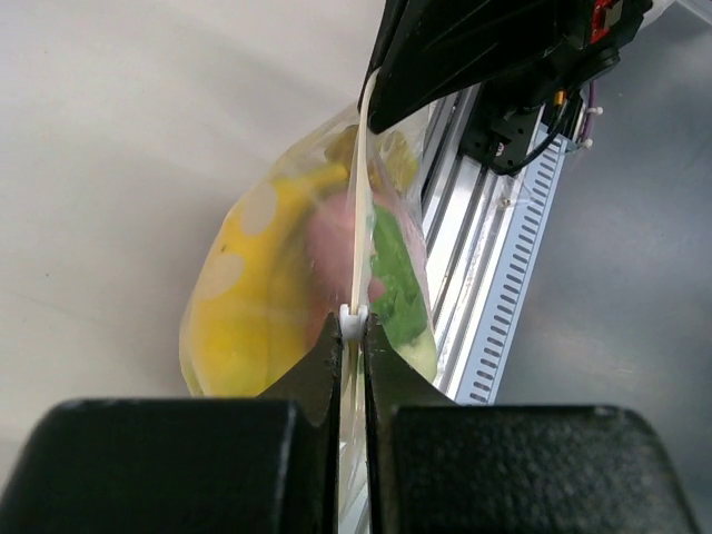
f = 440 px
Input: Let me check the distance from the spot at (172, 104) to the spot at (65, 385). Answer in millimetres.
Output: ~243 millimetres
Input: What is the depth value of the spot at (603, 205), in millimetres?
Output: ~483 millimetres
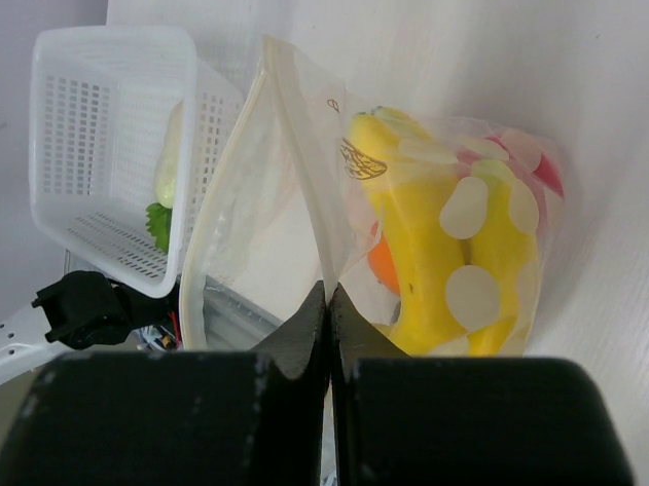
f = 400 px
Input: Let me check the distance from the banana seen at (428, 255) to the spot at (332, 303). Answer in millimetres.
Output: ~79 millimetres
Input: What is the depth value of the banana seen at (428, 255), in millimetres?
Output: ~180 millimetres
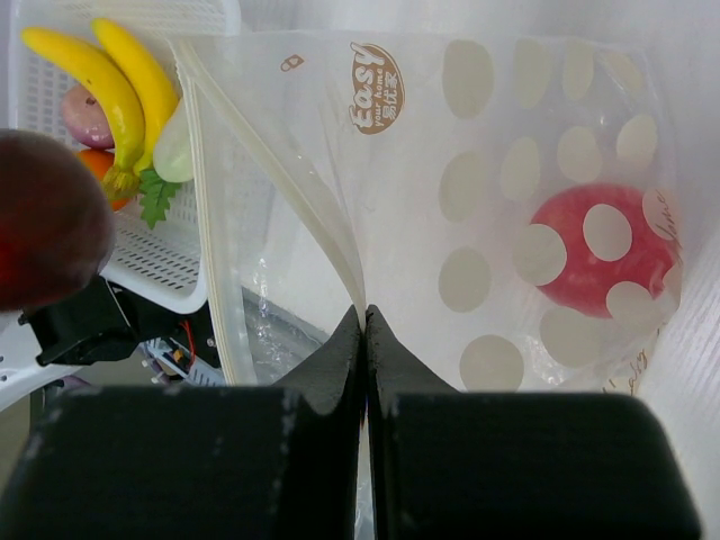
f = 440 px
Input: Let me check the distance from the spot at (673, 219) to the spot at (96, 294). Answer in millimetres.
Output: ~506 millimetres
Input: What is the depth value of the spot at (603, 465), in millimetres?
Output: ~27 millimetres
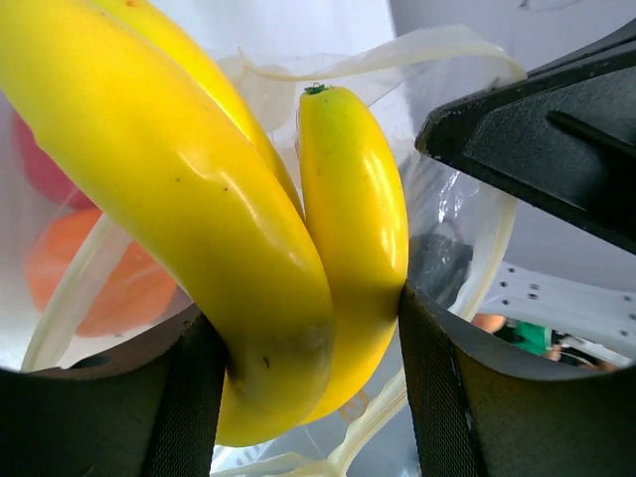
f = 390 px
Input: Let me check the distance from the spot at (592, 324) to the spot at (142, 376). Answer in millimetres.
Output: ~425 millimetres
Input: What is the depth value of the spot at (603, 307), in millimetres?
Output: ~369 millimetres
